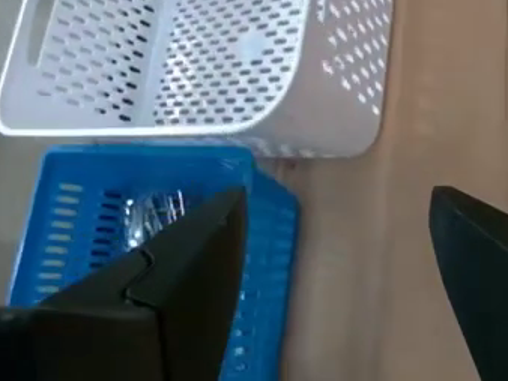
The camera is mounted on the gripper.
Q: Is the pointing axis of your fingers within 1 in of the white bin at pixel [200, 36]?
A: nope
